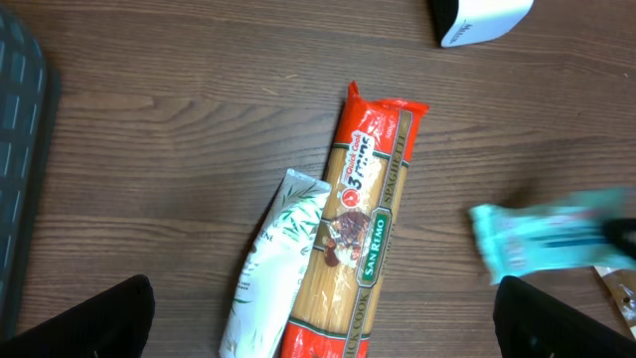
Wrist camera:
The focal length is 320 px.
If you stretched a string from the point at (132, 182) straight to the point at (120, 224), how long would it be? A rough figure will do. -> 4 centimeters
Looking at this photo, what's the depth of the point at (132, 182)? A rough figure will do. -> 32 centimeters
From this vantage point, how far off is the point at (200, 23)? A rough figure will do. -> 34 centimeters
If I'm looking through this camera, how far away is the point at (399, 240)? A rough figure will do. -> 36 centimeters
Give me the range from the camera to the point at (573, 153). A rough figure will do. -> 40 centimeters
